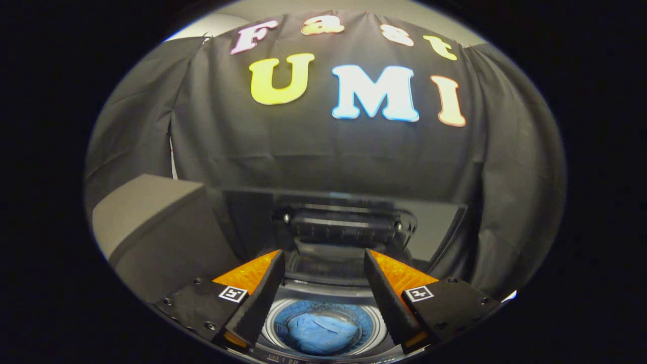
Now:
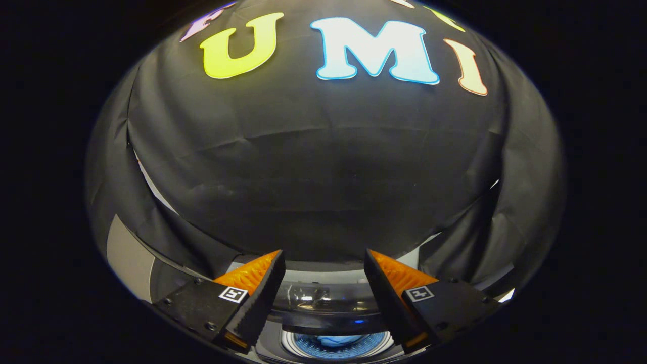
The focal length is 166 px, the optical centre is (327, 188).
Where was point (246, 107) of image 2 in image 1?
[278, 130]
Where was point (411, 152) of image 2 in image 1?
[397, 176]
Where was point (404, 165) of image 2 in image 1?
[392, 187]
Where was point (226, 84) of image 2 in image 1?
[266, 108]
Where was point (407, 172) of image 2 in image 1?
[394, 193]
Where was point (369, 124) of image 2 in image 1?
[365, 152]
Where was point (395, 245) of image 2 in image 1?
hidden
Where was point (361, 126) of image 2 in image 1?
[359, 154]
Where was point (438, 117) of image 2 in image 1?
[419, 148]
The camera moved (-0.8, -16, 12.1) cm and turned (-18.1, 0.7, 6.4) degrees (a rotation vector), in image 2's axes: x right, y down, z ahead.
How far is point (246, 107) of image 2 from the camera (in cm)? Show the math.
In image 1: (278, 130)
Lens distortion: too large to triangulate
Depth by eye ~ 42.7 cm
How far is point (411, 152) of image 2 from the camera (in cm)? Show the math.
In image 1: (397, 176)
Lens distortion: too large to triangulate
Depth by eye ~ 50.3 cm
